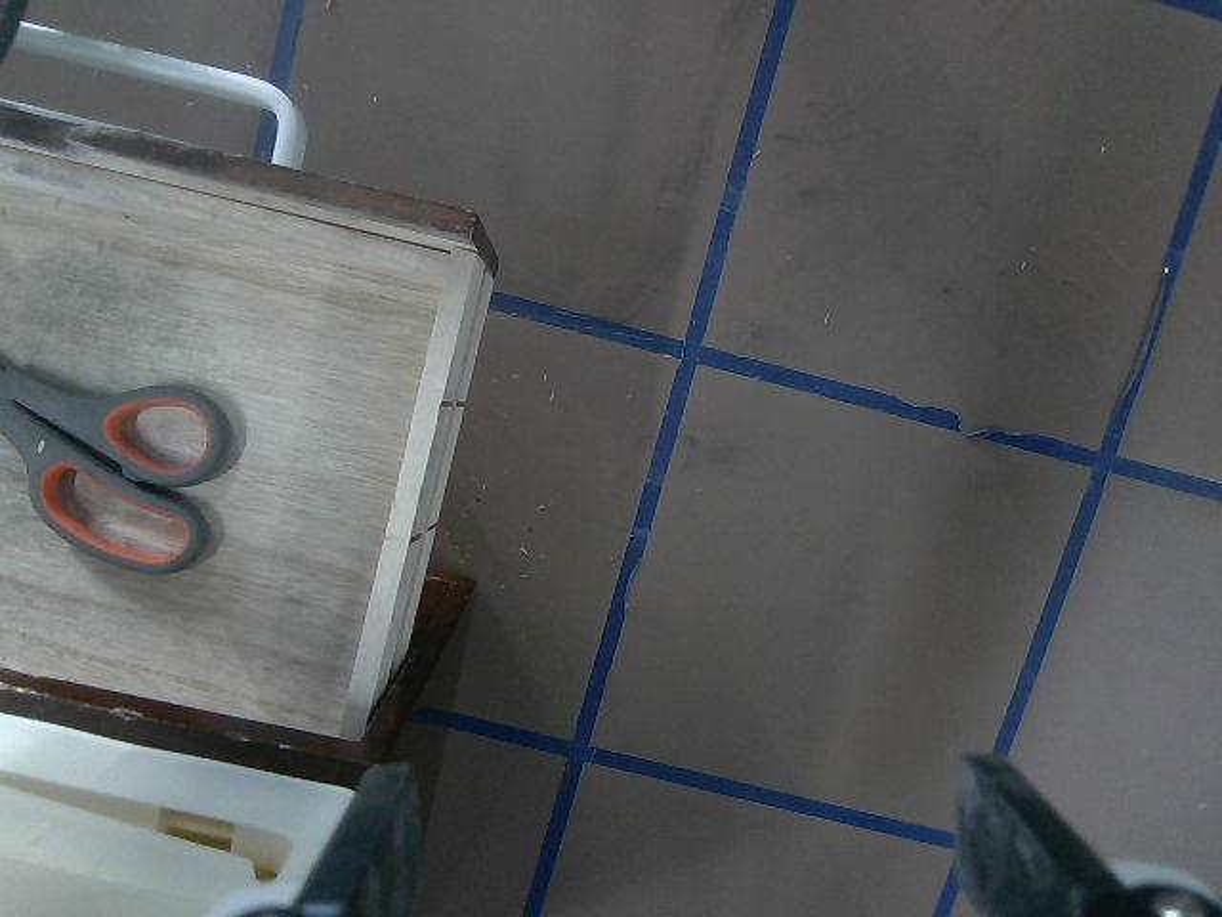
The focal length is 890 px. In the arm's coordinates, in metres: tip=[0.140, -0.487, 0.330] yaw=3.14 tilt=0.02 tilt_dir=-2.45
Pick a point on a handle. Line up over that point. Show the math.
Handle: at (125, 524)
Where the gripper would land: (632, 510)
Offset right in the image ~ -0.213 m
Offset up in the image ~ 0.018 m
Image right, in the arm's axes = (cos(yaw), sin(yaw)) = (cos(3.14), sin(3.14)) = (-1.000, 0.002)
Image up, in the arm's axes = (-sin(yaw), cos(yaw)) = (-0.002, -1.000)
Move = offset right * image right + offset up * image up = -0.213 * (-1.000, 0.002) + 0.018 * (-0.002, -1.000) = (0.213, -0.018) m
Goal = tip + move = (0.140, -0.487) + (0.213, -0.018) = (0.353, -0.505) m
Distance to move = sqrt(0.213**2 + (-0.018)**2) = 0.214 m
Lined up before the move (within 0.02 m)? 0.214 >= 0.02, so no
